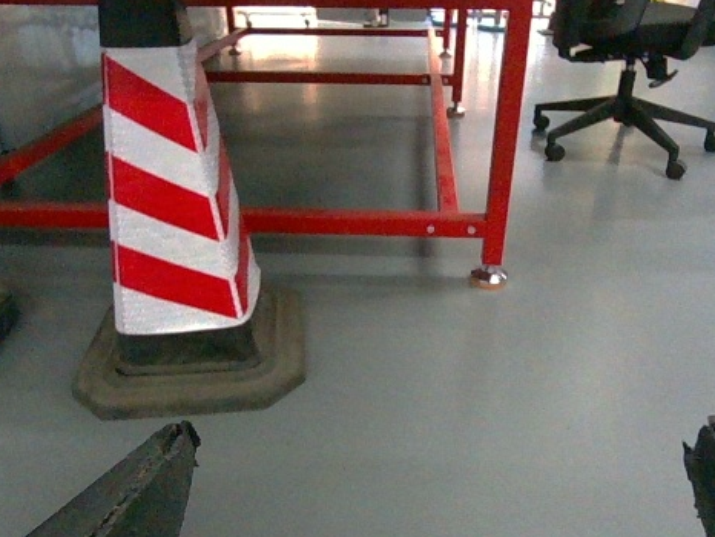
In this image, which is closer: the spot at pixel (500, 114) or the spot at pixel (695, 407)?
the spot at pixel (695, 407)
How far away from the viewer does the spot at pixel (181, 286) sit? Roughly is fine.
~95 cm
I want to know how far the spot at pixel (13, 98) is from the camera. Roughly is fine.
~182 cm
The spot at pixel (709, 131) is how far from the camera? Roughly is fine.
~203 cm
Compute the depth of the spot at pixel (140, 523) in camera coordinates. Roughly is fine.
~8 cm
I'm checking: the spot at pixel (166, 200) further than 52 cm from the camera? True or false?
true
